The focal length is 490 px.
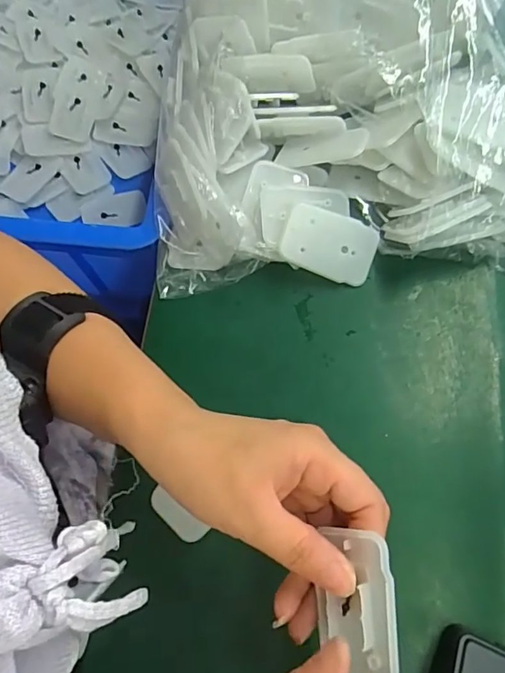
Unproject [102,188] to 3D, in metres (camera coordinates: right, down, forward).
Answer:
(-0.162, -0.161, 0.556)

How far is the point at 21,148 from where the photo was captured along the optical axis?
1.836ft

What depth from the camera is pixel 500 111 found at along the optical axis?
1.057 feet

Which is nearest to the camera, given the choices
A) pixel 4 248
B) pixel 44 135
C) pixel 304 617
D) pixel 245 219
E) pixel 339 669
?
pixel 339 669

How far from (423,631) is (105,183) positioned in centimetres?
51.1

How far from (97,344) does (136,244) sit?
13.2 cm

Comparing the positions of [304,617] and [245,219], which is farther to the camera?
[245,219]

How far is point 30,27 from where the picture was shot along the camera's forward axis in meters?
0.591

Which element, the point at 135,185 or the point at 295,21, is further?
the point at 135,185

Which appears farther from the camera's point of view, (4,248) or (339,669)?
(4,248)

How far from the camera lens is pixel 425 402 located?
0.318 metres

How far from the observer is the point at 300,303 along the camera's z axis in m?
0.352

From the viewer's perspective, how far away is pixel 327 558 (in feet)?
0.677

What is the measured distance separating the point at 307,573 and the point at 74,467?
19.8 centimetres

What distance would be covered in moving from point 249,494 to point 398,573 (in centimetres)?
15.0

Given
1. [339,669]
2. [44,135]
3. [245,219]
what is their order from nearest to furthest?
1. [339,669]
2. [245,219]
3. [44,135]

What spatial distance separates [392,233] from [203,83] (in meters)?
0.177

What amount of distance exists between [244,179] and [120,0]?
41.7 cm

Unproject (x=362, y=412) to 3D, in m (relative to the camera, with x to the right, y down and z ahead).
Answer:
(0.074, 0.051, 0.322)

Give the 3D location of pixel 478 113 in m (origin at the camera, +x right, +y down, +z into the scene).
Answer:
(0.152, -0.148, 0.322)

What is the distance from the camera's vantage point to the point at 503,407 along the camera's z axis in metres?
0.306

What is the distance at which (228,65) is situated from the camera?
0.372 m

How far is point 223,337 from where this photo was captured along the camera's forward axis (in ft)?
1.147
